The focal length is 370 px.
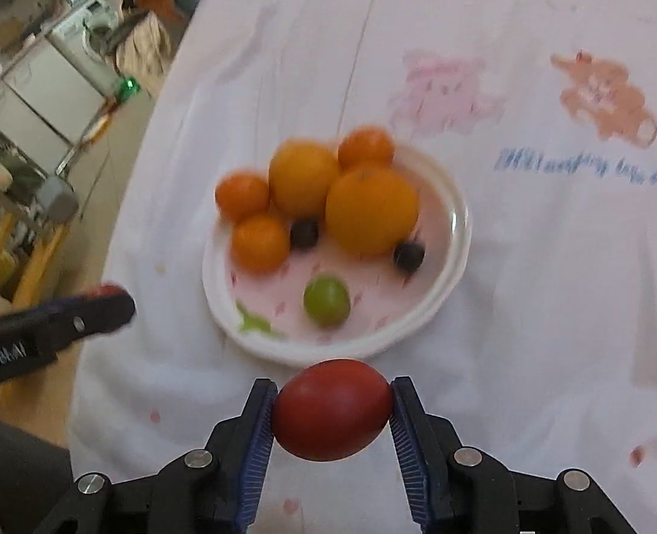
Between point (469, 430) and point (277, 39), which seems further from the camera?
point (277, 39)

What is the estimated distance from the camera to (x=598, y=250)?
19.9cm

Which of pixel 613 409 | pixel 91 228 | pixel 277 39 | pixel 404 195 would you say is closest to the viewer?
pixel 613 409

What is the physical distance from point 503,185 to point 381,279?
11.5cm

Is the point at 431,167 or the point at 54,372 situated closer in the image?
the point at 431,167

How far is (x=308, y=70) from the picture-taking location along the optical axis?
0.399 meters

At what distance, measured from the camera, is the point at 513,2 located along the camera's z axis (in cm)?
36.6

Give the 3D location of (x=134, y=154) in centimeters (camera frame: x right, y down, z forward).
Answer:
(-94.1, -56.2, 157.6)

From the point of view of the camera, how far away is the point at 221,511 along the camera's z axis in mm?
62

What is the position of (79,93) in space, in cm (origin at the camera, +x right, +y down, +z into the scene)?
(-171.9, -124.3, 193.8)

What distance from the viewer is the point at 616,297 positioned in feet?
0.593

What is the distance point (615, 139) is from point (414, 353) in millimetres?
252

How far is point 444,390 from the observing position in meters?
0.199

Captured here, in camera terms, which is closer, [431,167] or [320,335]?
[320,335]

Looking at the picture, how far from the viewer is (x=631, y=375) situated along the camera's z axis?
15.7cm

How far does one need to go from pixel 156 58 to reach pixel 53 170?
1800 mm

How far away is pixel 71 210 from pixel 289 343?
6.072ft

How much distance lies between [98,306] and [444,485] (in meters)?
0.163

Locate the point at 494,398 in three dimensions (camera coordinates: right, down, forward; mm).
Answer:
(94, 73, 184)

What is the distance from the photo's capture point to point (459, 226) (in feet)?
0.763

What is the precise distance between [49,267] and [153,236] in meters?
1.212

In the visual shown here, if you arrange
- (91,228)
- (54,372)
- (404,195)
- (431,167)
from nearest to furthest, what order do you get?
1. (404,195)
2. (431,167)
3. (54,372)
4. (91,228)

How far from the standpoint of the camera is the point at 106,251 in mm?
1260
